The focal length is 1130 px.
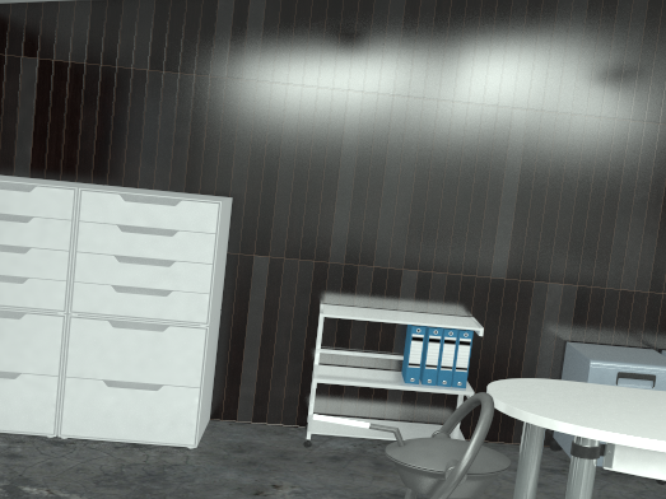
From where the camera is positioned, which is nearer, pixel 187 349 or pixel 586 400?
pixel 586 400

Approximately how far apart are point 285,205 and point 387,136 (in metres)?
0.63

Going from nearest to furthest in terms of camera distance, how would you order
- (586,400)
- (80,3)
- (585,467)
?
1. (585,467)
2. (586,400)
3. (80,3)

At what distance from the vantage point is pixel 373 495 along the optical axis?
481cm

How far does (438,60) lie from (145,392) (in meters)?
2.20

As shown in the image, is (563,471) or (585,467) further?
(563,471)

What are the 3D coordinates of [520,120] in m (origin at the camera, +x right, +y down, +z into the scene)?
(0.96, -0.66, 5.77)

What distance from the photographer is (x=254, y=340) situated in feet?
19.3

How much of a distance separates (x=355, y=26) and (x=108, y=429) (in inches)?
91.4

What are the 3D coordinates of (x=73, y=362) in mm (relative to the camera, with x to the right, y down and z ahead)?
(-1192, 521, 5276)

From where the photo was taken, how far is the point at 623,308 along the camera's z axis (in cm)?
586

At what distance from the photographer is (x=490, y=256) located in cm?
583

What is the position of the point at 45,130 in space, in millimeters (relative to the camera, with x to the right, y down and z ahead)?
(-1430, -591, 5765)

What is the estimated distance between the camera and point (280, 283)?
230 inches

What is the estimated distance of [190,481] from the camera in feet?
15.8

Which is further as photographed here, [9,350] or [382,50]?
[382,50]

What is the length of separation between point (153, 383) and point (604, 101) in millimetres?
2667

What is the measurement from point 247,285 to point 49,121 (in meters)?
1.28

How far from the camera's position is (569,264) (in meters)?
5.83

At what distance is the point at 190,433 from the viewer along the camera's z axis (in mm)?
5320

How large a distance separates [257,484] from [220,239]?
47.3 inches

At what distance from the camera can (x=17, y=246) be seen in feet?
19.0

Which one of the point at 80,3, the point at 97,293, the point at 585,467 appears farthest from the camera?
the point at 80,3
